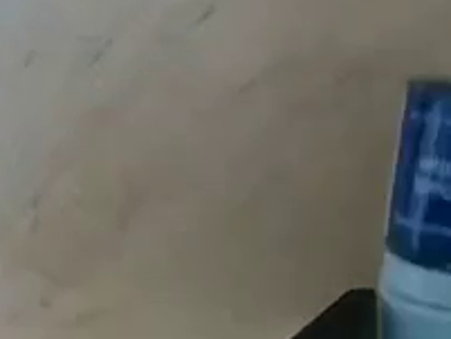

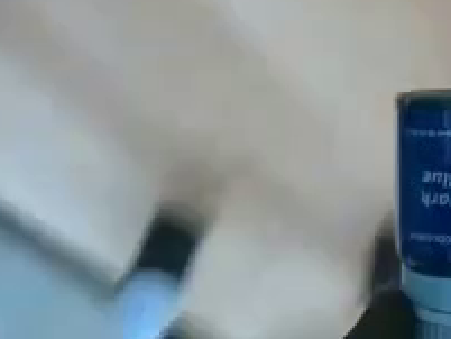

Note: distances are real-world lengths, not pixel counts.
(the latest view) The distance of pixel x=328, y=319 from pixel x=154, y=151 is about 0.101 m.
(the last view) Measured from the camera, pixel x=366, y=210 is 0.208 m away.
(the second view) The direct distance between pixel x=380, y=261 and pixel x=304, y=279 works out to 0.035 m.
